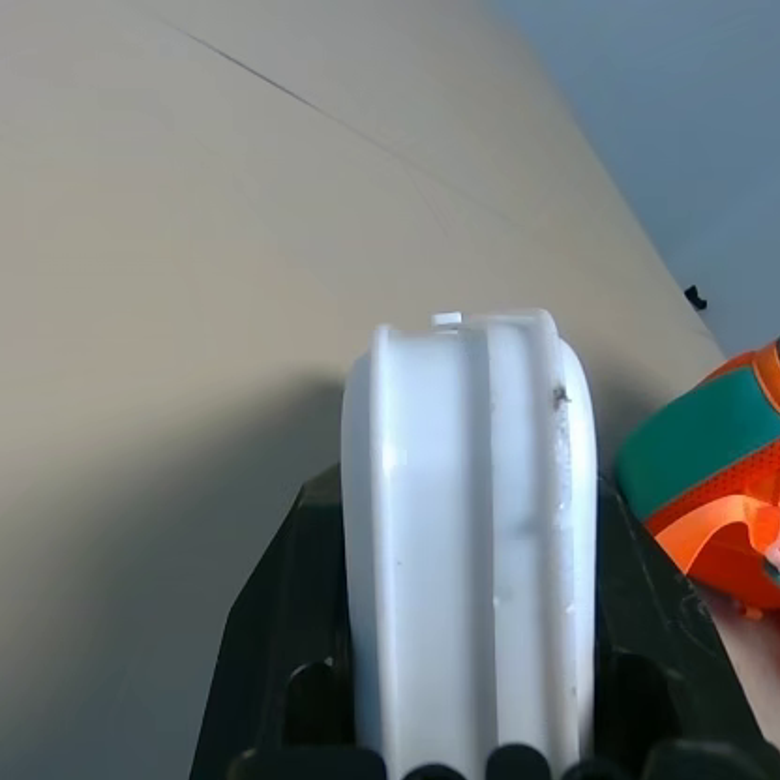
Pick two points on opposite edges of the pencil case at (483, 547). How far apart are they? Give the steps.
True size ≈ 2.8 cm
Opposite edges: (345, 547), (595, 547)
Size in the image = 595 - 345 = 250 px
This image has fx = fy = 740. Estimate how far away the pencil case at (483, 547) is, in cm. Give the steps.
Distance = focal length · true size / size in the image = 740 · 2.8 / 250 = 8.3 cm
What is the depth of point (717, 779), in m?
0.063
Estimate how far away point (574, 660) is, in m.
0.081
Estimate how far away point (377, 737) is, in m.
0.081
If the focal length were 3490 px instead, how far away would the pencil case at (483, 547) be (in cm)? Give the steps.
Distance = focal length · true size / size in the image = 3490 · 2.8 / 250 = 39.1 cm
